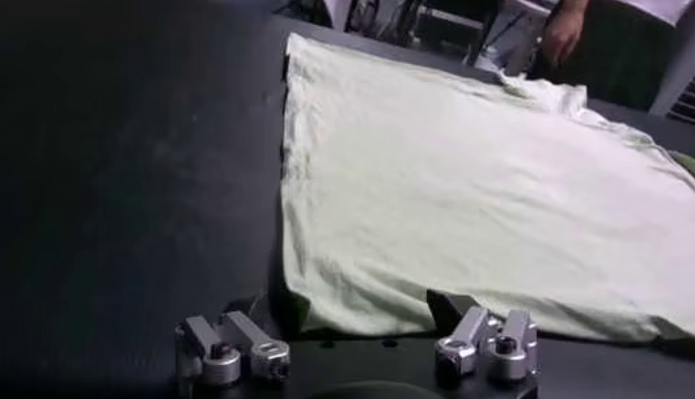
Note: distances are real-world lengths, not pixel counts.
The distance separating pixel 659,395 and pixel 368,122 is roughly 30.8 cm.
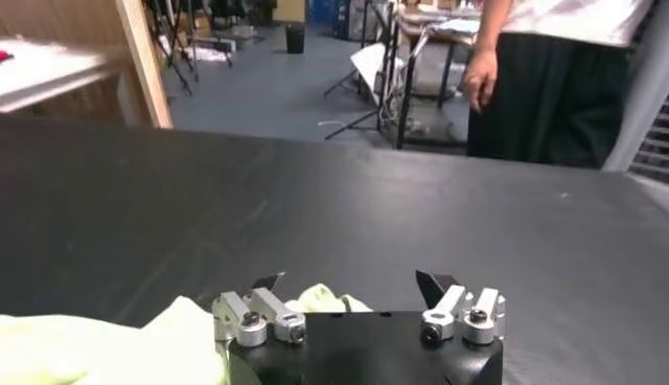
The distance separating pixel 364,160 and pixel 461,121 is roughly 268.8 cm.
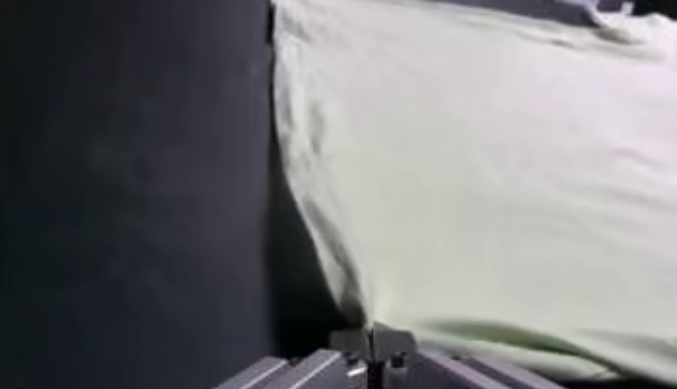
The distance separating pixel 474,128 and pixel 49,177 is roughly 25.9 cm.
